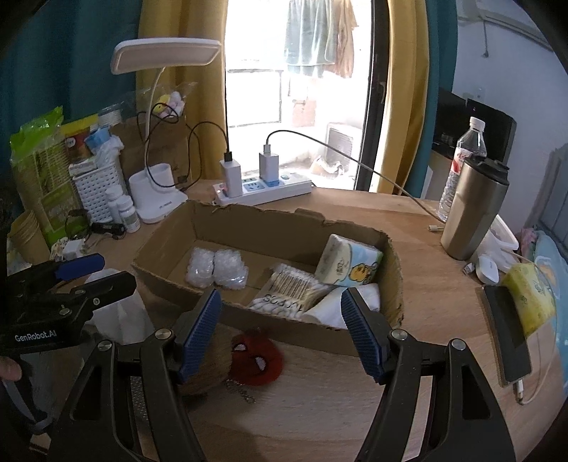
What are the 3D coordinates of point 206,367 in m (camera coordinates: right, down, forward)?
(-0.057, 0.104, 0.139)

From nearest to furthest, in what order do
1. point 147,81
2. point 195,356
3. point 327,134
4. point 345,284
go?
1. point 195,356
2. point 345,284
3. point 147,81
4. point 327,134

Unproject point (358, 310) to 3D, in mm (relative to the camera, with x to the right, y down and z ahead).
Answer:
(36, 36, 92)

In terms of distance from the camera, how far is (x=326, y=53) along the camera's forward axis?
3.684 feet

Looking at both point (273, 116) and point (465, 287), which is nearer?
point (465, 287)

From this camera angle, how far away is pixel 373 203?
0.413 m

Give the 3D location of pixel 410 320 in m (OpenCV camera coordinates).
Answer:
(0.151, 0.102, 0.207)

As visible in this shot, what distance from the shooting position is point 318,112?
1.545m

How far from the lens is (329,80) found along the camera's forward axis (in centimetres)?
132.4

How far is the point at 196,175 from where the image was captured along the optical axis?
0.460m

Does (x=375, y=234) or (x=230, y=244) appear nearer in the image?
(x=375, y=234)

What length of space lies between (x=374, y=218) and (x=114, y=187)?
477 mm

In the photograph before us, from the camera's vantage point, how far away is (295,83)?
1.435 metres

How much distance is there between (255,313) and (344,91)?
1697mm

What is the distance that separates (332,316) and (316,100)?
172.9cm

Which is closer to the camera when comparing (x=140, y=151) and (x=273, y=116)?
(x=140, y=151)

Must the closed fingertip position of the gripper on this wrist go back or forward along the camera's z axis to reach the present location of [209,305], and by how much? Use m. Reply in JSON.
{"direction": "back", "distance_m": 0.030}

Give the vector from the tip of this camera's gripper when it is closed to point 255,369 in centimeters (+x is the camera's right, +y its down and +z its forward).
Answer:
(-2.2, 7.5, 2.4)

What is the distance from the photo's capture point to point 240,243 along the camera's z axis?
29.0 centimetres

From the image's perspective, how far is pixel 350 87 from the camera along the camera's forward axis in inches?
50.99

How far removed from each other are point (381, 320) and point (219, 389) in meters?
0.160

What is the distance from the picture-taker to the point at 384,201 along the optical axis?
0.421 meters

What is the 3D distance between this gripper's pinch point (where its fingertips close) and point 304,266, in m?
0.148

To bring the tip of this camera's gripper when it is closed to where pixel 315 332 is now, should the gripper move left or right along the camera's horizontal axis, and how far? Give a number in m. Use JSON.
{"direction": "right", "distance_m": 0.025}

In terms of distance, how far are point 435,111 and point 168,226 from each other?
1.129m

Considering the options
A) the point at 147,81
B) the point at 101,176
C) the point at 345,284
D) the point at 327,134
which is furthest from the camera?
the point at 327,134

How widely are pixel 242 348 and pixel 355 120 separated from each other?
5.699 ft
